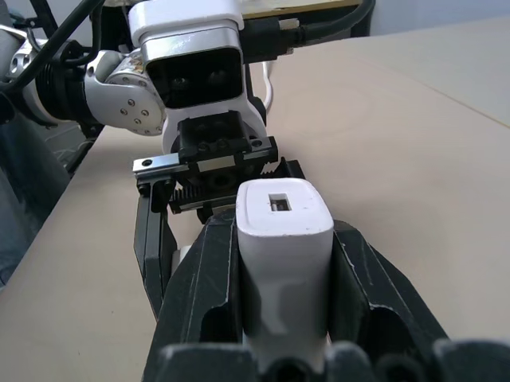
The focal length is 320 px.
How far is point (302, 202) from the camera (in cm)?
7.8
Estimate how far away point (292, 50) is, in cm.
15.2
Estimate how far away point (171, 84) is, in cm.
13.5
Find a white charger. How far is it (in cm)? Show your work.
Position in the image: (284, 219)
Edges: (243, 275), (327, 275)
Size in the image = 327 - 243 = 84 px
Real size ≈ 1.9 cm
Distance = focal length × real size / size in the image = 320 × 1.9 / 84 = 7.2 cm
